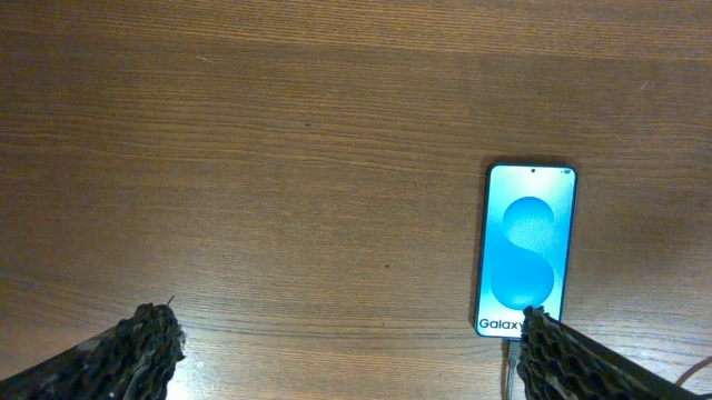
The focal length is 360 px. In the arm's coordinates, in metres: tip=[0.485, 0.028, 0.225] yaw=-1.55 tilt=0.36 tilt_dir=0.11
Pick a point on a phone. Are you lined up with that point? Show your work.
Phone: pixel (530, 196)
Spot straight below the gripper: (363, 213)
Gap right in the image ≈ 0.144 m
Gap up in the image ≈ 0.020 m
Image right, in the arm's axes = (cos(yaw), sin(yaw)) = (cos(-1.55), sin(-1.55)) = (0.021, -1.000)
Image up, in the arm's axes = (-sin(yaw), cos(yaw)) = (1.000, 0.021)
Move = gap right × image right + gap up × image up = 0.144 × (0.021, -1.000) + 0.020 × (1.000, 0.021) = (0.023, -0.144) m
Goal = tip + move = (0.485, 0.028) + (0.023, -0.144) = (0.508, -0.116) m
Distance to move = √(0.023² + (-0.144)²) = 0.146 m
Lined up (within 0.02 m)? 0.146 ≥ 0.02, so no
